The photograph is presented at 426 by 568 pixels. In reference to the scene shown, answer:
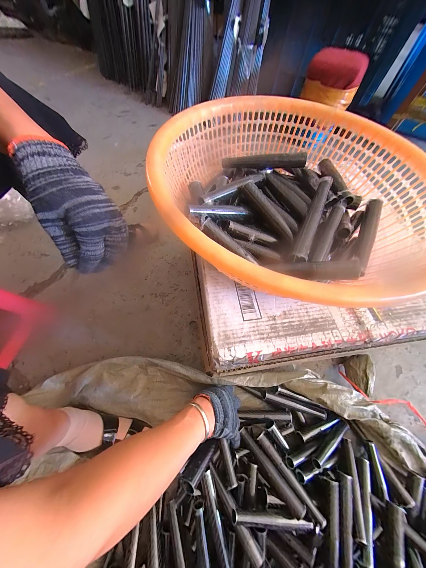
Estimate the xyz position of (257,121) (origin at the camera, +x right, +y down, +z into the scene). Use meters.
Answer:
(0.086, -0.317, 0.356)

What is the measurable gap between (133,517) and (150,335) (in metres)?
0.383

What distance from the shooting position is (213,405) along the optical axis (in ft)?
1.134

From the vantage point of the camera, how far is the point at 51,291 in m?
0.593

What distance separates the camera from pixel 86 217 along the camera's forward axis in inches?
7.42

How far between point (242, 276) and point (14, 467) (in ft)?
0.803

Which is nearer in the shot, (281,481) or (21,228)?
(281,481)

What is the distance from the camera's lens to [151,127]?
40.92 inches

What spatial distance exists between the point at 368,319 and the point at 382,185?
0.240 meters

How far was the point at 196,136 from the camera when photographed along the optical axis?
1.047 ft

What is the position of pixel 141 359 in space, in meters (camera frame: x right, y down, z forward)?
(-0.183, 0.194, 0.469)

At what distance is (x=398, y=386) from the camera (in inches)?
19.86

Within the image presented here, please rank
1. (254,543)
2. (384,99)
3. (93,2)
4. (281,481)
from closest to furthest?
(254,543), (281,481), (93,2), (384,99)

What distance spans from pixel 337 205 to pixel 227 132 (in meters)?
0.249

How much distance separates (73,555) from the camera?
5.46 inches

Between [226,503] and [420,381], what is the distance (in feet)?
1.975

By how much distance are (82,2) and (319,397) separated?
7.513 ft

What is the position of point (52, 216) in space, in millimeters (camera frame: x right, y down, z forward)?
(-166, -69, 189)

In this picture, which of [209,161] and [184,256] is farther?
[184,256]

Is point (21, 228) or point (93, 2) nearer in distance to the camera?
point (21, 228)

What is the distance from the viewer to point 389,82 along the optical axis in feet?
4.583

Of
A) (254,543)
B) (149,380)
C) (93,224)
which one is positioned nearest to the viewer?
(93,224)

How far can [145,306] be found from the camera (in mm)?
583
